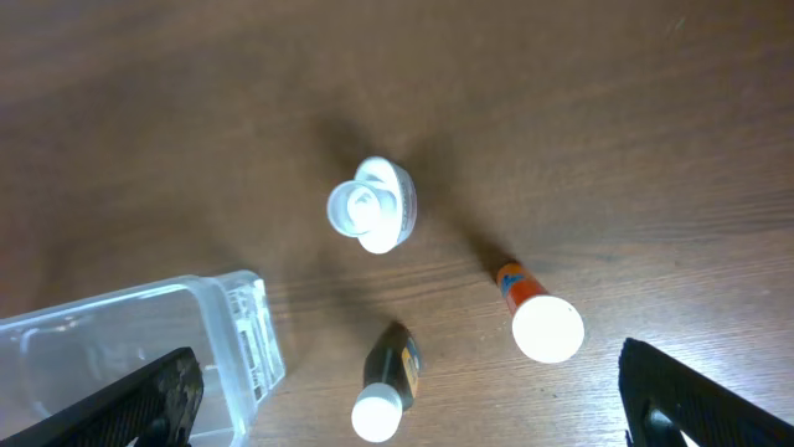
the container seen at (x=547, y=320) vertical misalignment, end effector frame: down by 0.060 m
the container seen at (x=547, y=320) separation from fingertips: 0.136 m
